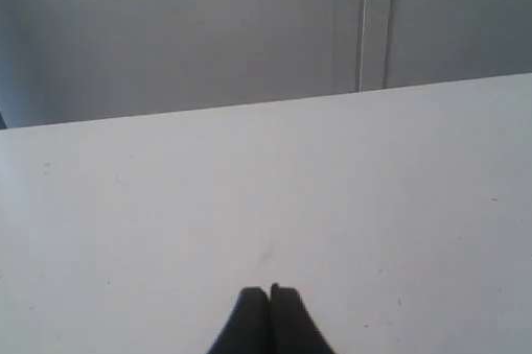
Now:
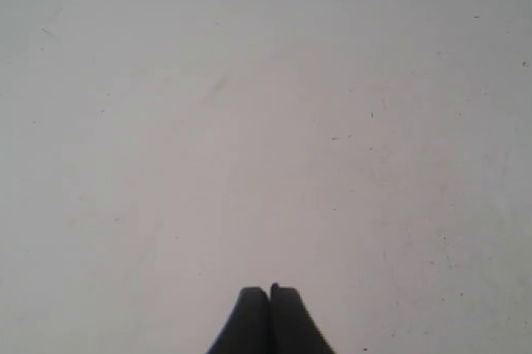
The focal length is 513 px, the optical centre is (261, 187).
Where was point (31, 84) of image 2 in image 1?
[105, 244]
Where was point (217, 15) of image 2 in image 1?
[263, 176]
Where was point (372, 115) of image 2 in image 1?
[397, 305]
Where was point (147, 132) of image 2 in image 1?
[203, 306]
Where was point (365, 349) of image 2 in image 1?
out of view
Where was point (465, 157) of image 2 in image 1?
out of view
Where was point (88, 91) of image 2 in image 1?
[152, 256]
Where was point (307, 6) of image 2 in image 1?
[342, 173]
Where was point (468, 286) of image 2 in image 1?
out of view
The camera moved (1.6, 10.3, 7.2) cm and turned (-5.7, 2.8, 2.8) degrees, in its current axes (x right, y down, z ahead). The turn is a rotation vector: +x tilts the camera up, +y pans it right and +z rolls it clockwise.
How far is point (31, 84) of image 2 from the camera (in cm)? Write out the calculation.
Match in image 1: (105, 244)
Lens distortion: small
Corrected for the turn = (105, 244) rotated by (5.7, -2.8, -2.8) degrees = (80, 201)
Parallax in y = 201 − 84 = 117 px
Pixels from centre = 201 − 187 = 14 px
Depth = (focal length × move down − pixels from centre × move ahead) ÷ parallax = (513 × 10.3 − 14 × 7.2) ÷ 117 = (5283.9 − 100.8) ÷ 117 = 5183.1 ÷ 117 = 44.3 cm
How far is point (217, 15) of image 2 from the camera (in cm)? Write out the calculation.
Match in image 1: (263, 176)
Lens distortion: small
Corrected for the turn = (263, 176) rotated by (5.7, -2.8, -2.8) degrees = (236, 125)
Parallax in y = 125 − 15 = 110 px
Pixels from centre = 125 − 187 = -62 px
Depth = (focal length × move down − pixels from centre × move ahead) ÷ parallax = (513 × 10.3 − (-62) × 7.2) ÷ 110 = (5283.9 − (-446.4)) ÷ 110 = 5730.3 ÷ 110 = 52.1 cm
